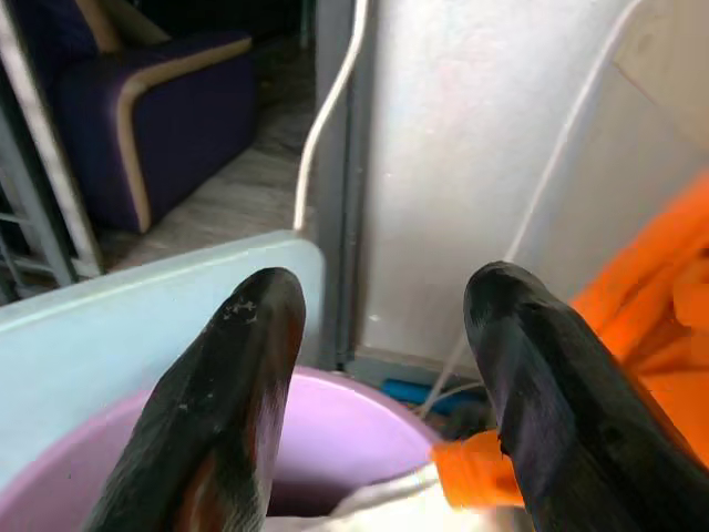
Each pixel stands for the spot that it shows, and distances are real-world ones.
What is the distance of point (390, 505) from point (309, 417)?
8.7cm

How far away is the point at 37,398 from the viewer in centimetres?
32.3

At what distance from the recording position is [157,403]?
61mm

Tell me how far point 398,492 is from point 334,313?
605mm

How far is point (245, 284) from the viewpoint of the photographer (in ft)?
0.288

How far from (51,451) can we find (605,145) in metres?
0.731

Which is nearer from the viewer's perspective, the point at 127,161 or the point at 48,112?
the point at 48,112

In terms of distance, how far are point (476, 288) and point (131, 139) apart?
4.196ft

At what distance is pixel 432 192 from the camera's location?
790 millimetres

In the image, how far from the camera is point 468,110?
693 mm

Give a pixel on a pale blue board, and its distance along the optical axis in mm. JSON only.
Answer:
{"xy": [123, 333], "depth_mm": 341}

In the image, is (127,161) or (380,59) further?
(127,161)

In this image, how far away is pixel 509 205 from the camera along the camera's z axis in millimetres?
774

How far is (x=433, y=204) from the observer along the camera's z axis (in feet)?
2.631

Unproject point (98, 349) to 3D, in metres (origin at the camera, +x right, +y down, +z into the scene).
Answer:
(-0.196, 0.064, 0.335)

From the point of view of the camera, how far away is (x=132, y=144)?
3.859 feet

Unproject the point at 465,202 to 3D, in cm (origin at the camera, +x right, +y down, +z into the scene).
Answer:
(18.4, -10.8, 78.7)

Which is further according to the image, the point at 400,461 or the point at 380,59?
the point at 380,59

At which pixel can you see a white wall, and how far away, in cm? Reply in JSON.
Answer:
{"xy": [486, 132], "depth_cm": 70.9}
